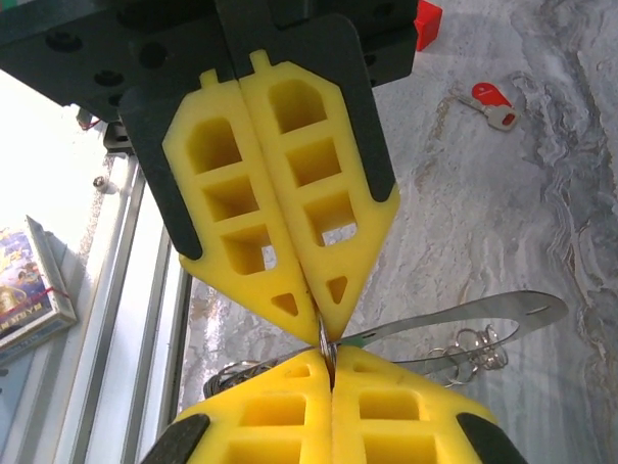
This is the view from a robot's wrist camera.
Question: Taking x to grow rightward, would the offset dx = x_centre - x_object for the red block located at x=427, y=21 be positive or negative?
A: negative
B: positive
Answer: A

Question: Suppose the wrist-camera picture is spun 180 degrees. Of the red block located at x=427, y=21 or the red key located at x=484, y=91, which ends up closer to the image's top?
A: the red block
B: the red key
Answer: B

Question: Going from the bottom of the image toward the top, which do you get to later: the red block located at x=427, y=21 or the red key located at x=484, y=91?
A: the red key
B: the red block
Answer: B

Question: A hand reaching in from which edge of the photo is less likely to knock the red key located at x=484, y=91, right or left?
A: left
B: right
Answer: A

